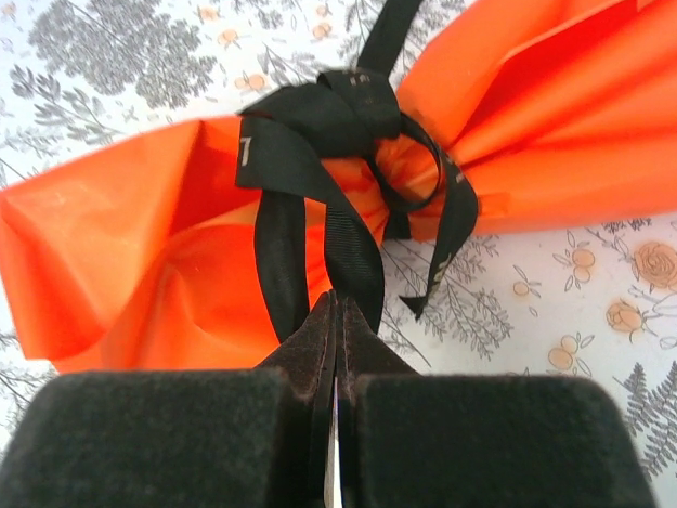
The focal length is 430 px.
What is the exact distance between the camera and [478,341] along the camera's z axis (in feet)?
0.781

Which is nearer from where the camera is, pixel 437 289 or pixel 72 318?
pixel 72 318

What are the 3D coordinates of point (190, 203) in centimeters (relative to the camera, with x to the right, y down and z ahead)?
(-6.3, -2.1, 18.0)

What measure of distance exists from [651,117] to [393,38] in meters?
0.174

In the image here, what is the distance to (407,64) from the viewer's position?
29.4cm

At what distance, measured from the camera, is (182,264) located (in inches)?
7.39

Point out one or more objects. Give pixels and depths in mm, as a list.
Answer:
- black ribbon (341,112): 168 mm

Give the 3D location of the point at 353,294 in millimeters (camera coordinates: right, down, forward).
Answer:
(6, 15, 155)

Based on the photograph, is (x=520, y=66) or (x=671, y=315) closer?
(x=520, y=66)

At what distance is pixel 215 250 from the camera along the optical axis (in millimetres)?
191

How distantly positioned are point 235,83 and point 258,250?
0.632ft

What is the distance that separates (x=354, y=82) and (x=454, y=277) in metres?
0.128

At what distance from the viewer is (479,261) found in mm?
251

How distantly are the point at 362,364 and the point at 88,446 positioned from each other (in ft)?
0.197

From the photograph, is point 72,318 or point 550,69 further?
point 550,69

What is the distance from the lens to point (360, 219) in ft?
0.488

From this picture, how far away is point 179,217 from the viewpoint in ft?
0.584

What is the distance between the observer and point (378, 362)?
87 mm
